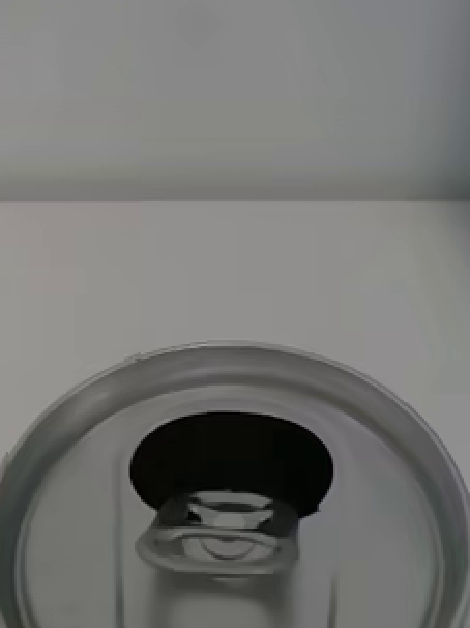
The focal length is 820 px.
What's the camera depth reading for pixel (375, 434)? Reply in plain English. 99 millimeters.
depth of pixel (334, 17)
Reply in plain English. Pixel (334, 17) sits about 278 millimeters away.
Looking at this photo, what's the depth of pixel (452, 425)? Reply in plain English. It's roughly 232 millimeters from the lens.
